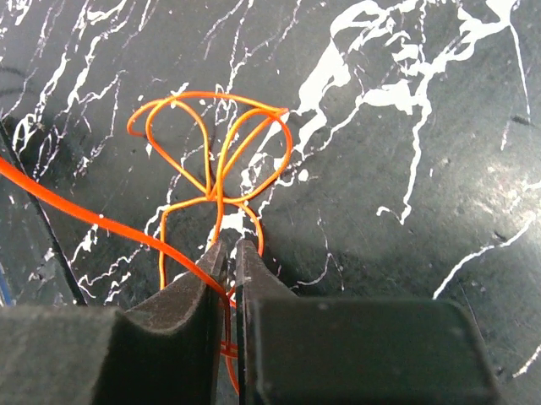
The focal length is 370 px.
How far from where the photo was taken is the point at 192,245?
178mm

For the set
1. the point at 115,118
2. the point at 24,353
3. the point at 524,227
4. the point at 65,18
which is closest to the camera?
the point at 24,353

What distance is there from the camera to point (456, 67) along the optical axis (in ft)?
0.427

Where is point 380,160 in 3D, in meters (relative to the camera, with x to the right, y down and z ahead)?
(0.041, -0.016, 0.139)

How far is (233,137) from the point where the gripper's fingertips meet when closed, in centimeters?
5.6

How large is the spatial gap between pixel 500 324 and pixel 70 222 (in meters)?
0.235

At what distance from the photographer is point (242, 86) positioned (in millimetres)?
176

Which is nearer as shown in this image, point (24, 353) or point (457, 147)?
point (24, 353)

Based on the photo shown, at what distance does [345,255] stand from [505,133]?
2.58 inches

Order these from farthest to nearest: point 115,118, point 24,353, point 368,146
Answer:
point 115,118, point 368,146, point 24,353

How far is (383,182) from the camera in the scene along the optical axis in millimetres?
137

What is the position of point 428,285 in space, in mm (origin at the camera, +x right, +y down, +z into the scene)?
(53, 28, 125)

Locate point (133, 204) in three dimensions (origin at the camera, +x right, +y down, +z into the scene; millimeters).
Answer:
(-78, 1, 204)

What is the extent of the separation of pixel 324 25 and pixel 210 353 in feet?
0.450

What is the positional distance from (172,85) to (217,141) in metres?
0.050

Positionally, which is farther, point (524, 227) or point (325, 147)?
point (325, 147)

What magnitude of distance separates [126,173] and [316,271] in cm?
13.0

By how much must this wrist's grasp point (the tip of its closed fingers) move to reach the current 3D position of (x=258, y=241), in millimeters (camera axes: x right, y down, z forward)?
(11, -2, 11)

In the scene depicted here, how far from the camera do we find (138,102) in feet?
0.702

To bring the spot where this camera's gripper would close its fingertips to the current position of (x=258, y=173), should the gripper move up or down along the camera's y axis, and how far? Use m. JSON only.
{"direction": "up", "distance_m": 0.032}

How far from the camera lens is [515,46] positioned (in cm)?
12.2

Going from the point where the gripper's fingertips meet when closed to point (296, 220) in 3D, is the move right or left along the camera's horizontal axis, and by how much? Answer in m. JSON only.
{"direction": "right", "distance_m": 0.027}

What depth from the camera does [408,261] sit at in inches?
5.08

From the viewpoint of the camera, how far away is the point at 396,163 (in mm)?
136

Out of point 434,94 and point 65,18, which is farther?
point 65,18

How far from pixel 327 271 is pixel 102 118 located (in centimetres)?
17.7

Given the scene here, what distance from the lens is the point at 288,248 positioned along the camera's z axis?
15.2cm
